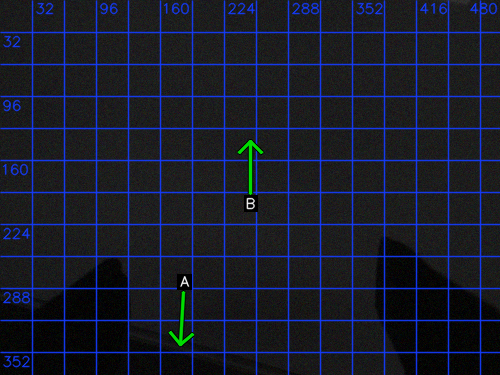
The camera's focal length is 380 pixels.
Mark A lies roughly 30.6 cm from the fingertips.
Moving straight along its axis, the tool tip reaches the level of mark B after 19.4 cm.
